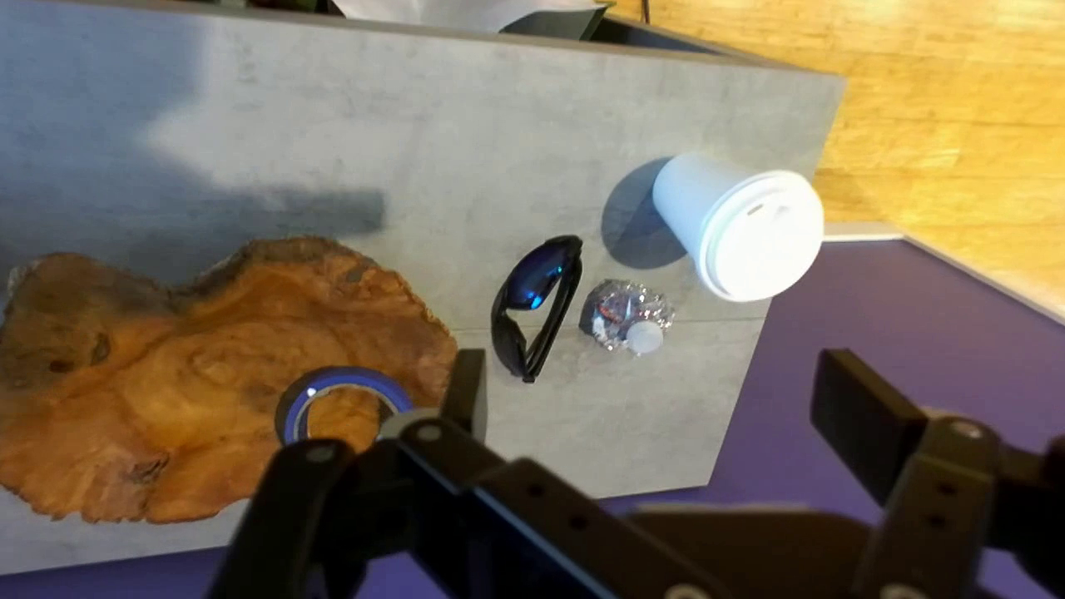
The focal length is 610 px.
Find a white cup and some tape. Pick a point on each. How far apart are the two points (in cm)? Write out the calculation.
White cup: pixel (706, 208), depth ≈ 39.6 cm
Tape: pixel (358, 379), depth ≈ 47.9 cm
Gap across the image ≈ 27.9 cm
Depth gap = 47.9 − 39.6 = 8.3 cm
Straight-line distance = √(gap across the image² + depth gap²) = √(27.9² + 8.3²) = 29.1 cm
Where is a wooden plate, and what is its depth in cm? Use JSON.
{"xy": [209, 357], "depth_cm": 44.2}
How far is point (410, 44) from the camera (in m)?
0.390
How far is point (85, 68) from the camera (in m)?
0.354
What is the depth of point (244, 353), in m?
0.450
